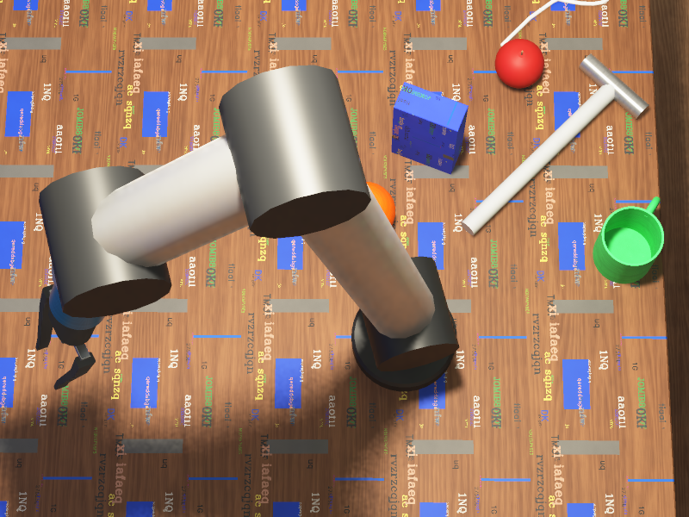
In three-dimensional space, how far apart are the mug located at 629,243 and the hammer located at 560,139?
Going straight from the mug located at 629,243 to the hammer located at 560,139 covers 0.17 meters.
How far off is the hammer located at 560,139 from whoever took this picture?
Along the camera's viewing axis, the hammer located at 560,139 is 2.27 meters out.
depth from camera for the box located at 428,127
The camera is separated from the box located at 428,127 by 2.16 meters.
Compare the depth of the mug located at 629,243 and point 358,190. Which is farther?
Of the mug located at 629,243 and point 358,190, the camera is farther from the mug located at 629,243.
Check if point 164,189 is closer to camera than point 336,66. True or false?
true
